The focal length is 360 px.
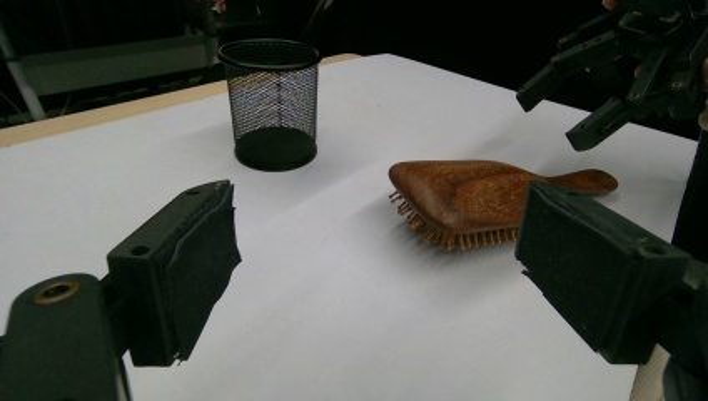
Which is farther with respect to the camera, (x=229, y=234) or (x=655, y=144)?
(x=655, y=144)

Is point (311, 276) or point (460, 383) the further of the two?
point (311, 276)

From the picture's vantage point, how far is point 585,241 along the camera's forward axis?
79 millimetres

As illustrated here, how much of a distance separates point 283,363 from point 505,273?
165 mm

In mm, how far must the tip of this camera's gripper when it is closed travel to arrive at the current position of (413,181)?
149

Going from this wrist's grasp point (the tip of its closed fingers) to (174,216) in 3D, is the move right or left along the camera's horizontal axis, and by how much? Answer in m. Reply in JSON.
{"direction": "left", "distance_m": 0.049}

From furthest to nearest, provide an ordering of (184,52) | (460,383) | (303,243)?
(184,52) > (303,243) > (460,383)

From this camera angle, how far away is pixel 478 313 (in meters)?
0.23

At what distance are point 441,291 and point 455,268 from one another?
27mm

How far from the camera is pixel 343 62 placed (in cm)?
64.1

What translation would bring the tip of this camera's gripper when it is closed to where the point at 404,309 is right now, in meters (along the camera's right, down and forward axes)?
(0.023, 0.062, 0.114)

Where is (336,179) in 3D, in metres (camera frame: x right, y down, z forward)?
(-0.014, -0.019, 0.339)

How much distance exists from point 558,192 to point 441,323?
0.489ft

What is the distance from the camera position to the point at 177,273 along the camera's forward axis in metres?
0.07

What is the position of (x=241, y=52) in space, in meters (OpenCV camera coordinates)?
(-0.099, -0.132, 0.324)

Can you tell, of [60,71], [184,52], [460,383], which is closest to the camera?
[460,383]

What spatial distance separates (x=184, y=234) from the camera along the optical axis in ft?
0.25

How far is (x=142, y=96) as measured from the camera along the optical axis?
75.03 inches

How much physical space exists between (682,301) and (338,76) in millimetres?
566

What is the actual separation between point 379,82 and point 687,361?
549mm

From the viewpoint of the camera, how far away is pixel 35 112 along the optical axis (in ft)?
4.32

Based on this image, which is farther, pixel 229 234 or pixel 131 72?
pixel 131 72

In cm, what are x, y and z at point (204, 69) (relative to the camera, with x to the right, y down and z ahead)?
(-73.6, -65.3, 180.3)

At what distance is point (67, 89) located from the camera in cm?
139.2

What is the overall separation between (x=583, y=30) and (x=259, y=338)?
0.36 metres

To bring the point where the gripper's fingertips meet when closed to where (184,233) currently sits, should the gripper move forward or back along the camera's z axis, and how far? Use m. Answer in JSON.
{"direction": "back", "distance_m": 0.037}

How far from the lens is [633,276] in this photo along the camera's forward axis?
69mm
